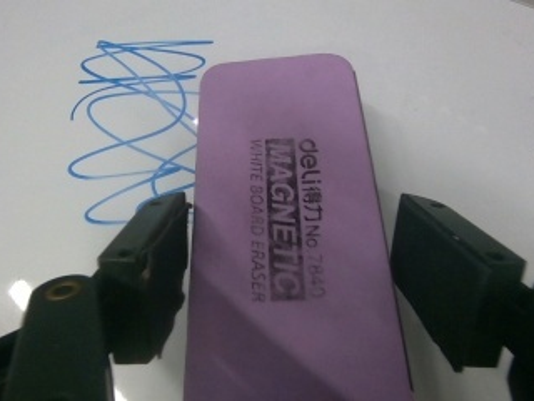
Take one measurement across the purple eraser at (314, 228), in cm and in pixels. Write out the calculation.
Physical span ≈ 4.4 cm
Edges: (194, 228), (381, 228)
Span in the image = 381 - 194 = 187 px
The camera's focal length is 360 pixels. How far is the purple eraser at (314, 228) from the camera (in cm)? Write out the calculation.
Distance from the camera = focal length × physical span / span in the image = 360 × 4.4 / 187 = 8.5 cm
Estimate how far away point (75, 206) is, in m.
0.137
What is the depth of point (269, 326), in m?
0.078
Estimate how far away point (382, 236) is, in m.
0.084
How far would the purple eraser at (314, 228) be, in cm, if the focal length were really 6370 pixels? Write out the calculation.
Distance from the camera = focal length × physical span / span in the image = 6370 × 4.4 / 187 = 149.9 cm
